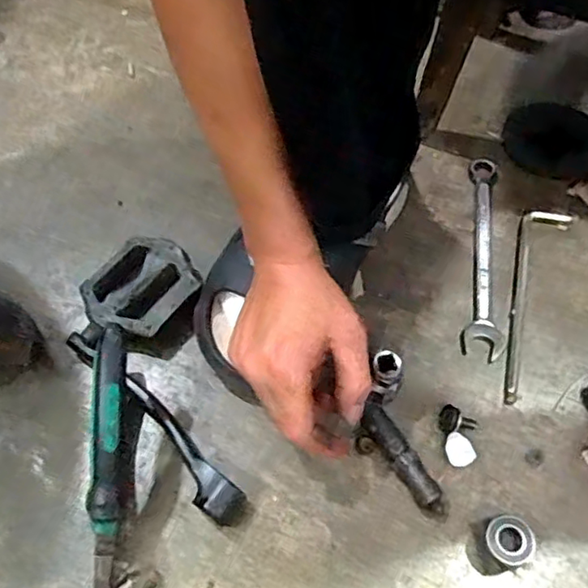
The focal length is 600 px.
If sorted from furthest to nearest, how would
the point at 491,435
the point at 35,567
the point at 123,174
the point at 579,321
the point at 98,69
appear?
the point at 98,69 > the point at 123,174 > the point at 579,321 > the point at 491,435 > the point at 35,567

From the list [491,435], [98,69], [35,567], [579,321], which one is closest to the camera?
[35,567]

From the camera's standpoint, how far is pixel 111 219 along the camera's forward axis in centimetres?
58.8

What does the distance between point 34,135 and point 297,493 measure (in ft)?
1.525

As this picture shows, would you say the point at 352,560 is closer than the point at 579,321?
Yes

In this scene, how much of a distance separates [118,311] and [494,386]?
1.034 feet

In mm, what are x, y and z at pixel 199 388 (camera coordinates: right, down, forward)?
(-78, 77, 498)

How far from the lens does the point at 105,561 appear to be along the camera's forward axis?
1.319ft

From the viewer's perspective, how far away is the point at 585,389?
486mm

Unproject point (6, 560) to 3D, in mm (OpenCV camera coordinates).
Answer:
(-203, 187, 429)

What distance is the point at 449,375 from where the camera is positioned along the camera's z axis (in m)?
0.499

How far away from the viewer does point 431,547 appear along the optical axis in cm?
43.3

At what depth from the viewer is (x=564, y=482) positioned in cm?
45.7

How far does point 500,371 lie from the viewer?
497mm

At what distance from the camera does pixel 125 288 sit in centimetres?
51.4

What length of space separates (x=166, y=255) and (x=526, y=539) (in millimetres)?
354

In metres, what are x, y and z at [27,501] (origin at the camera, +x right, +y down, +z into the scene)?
(-0.199, 0.154, 0.452)

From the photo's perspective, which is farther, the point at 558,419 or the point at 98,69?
the point at 98,69

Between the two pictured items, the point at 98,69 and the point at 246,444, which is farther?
the point at 98,69

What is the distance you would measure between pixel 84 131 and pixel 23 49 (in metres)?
0.169

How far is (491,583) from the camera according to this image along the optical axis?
0.420 metres

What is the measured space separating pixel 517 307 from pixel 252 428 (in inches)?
9.88

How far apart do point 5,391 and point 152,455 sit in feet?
0.454
